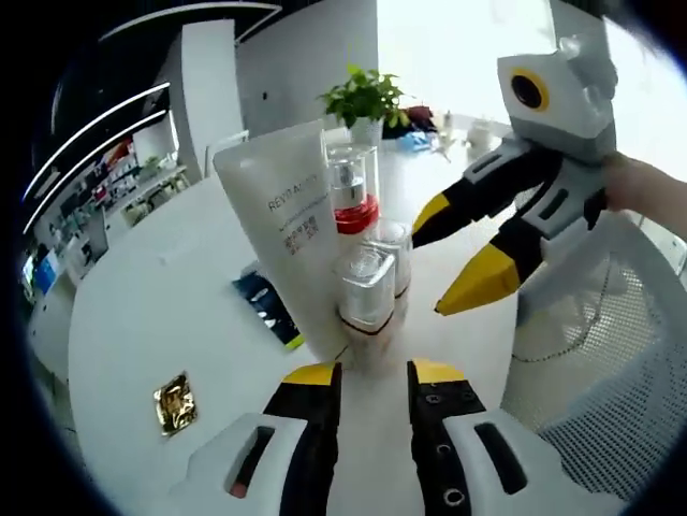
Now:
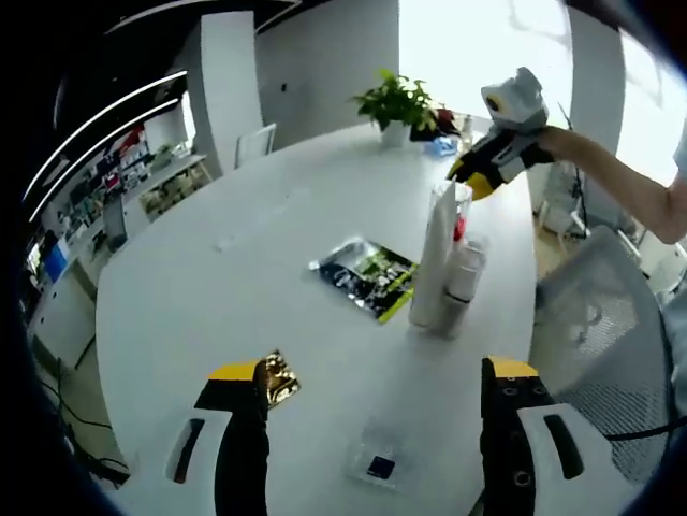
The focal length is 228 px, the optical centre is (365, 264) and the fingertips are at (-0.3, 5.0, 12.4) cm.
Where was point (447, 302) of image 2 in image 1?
[344, 330]
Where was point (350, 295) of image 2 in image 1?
[261, 314]
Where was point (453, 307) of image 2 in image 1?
[354, 337]
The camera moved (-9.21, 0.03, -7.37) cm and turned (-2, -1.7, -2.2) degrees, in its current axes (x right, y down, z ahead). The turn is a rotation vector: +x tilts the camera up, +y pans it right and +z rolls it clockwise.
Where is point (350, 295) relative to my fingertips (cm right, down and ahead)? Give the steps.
Same point in image 1: (261, 314)
Lens distortion: too large to triangulate
Depth ≈ 31.8 cm
Right of the camera = (x − centre x) × depth / focal length = (350 − 365) × 31.8 / 228 = -2.1 cm
Down from the camera = (y − centre y) × depth / focal length = (295 − 264) × 31.8 / 228 = 4.3 cm
From the fingertips = (right, down, depth) − fingertips = (-2.1, 4.3, 31.8) − (-0.3, 5.0, 12.4) = (-1.8, -0.7, 19.4) cm
Between the fingers? no
